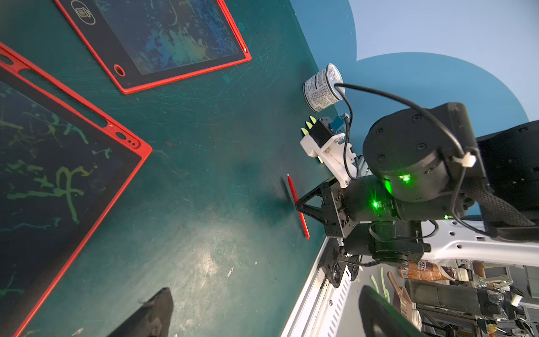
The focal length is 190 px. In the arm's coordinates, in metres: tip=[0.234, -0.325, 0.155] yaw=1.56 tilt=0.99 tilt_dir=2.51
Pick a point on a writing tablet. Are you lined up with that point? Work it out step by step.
Writing tablet: pixel (58, 180)
Going straight down, the gripper lands at: (176, 263)
Gap right in the picture ≈ -0.098 m
Gap up in the picture ≈ 0.065 m
Picture right, in the arm's axes = (cos(yaw), sin(yaw)) = (cos(1.56), sin(1.56)) = (0.011, 1.000)
Picture up, in the arm's axes = (-sin(yaw), cos(yaw)) = (-1.000, 0.011)
Move = gap right × picture right + gap up × picture up = -0.098 × (0.011, 1.000) + 0.065 × (-1.000, 0.011) = (-0.066, -0.097) m
New position = tip + move = (0.234, -0.325) + (-0.066, -0.097) = (0.168, -0.422) m
Length of the move = √((-0.066)² + (-0.097)²) = 0.117 m
Lined up (within 0.02 m)? 0.117 ≥ 0.02, so no
